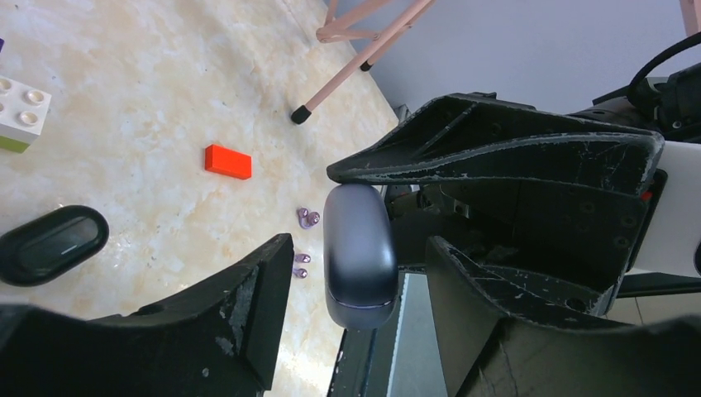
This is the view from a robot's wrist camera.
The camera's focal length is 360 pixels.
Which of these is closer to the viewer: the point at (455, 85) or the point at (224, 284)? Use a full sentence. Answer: Out of the point at (455, 85) and the point at (224, 284), closest to the camera is the point at (224, 284).
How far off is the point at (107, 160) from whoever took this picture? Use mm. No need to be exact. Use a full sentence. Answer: The camera sees the point at (107, 160) at a depth of 295 mm.
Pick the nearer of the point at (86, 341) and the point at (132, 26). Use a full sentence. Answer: Of the point at (86, 341) and the point at (132, 26), the lower depth value goes to the point at (86, 341).
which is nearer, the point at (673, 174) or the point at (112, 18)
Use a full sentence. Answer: Between the point at (673, 174) and the point at (112, 18), the one more in the foreground is the point at (673, 174).
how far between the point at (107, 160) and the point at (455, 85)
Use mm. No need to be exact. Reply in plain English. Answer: Straight-line distance, the point at (107, 160) to the point at (455, 85): 705 mm.
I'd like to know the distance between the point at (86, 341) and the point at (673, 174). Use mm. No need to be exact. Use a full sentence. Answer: The segment joining the point at (86, 341) and the point at (673, 174) has a length of 197 mm.
